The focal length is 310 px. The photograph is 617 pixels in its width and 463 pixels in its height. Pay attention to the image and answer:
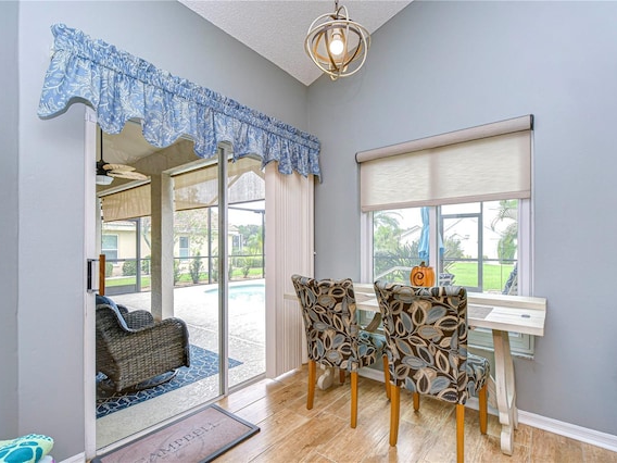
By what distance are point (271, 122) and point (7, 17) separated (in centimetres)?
162

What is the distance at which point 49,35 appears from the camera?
1660 mm

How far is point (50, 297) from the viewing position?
1640mm

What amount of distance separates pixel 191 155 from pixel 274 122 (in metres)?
0.79

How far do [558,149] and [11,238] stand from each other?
3.18 meters

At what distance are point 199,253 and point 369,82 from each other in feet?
7.19

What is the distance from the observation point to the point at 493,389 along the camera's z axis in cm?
187

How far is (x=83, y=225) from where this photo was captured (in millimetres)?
1754

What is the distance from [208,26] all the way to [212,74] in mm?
363

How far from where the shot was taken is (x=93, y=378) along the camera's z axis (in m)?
1.77

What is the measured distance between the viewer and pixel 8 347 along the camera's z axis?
59.7 inches

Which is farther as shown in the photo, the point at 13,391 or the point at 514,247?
the point at 514,247

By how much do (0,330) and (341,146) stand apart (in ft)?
8.96

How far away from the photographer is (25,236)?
5.15 feet

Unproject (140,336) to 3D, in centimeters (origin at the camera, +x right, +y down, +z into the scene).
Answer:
(-118, 74, 219)

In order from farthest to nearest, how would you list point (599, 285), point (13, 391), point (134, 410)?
1. point (134, 410)
2. point (599, 285)
3. point (13, 391)

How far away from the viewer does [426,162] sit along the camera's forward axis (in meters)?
2.56

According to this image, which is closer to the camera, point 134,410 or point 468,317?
point 468,317

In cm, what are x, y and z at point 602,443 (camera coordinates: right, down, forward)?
(177, 128, 178)

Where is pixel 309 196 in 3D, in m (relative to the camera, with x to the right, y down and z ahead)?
(0.01, -0.37, 3.15)

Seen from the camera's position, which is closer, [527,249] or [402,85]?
[527,249]

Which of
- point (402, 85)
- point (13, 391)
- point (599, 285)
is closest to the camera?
point (13, 391)

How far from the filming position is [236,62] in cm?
260
